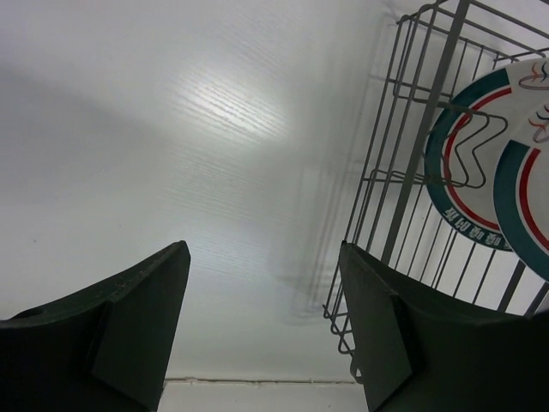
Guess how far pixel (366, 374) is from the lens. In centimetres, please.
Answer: 10.5 cm
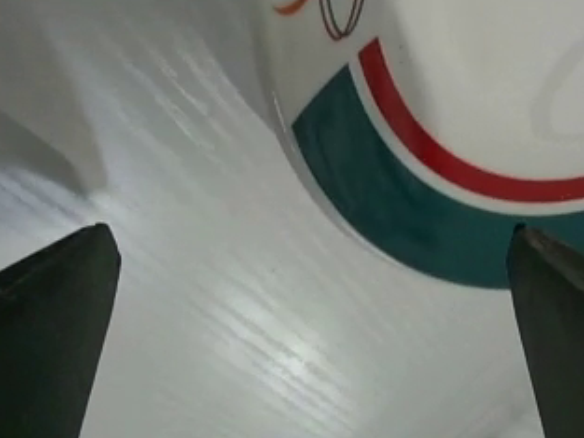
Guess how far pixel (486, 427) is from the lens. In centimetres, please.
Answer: 27.9 cm
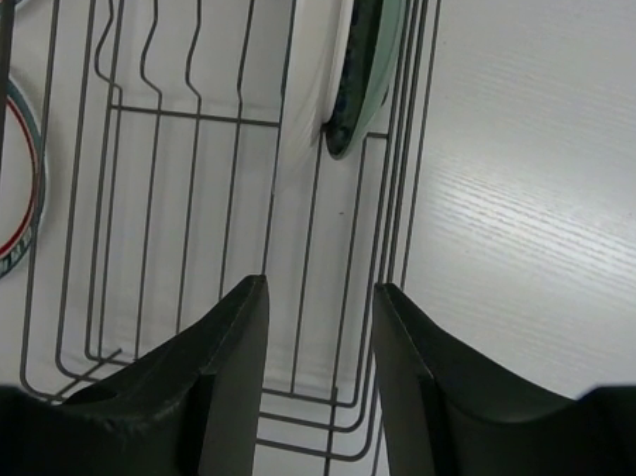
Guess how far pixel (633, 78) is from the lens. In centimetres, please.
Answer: 36.2 cm
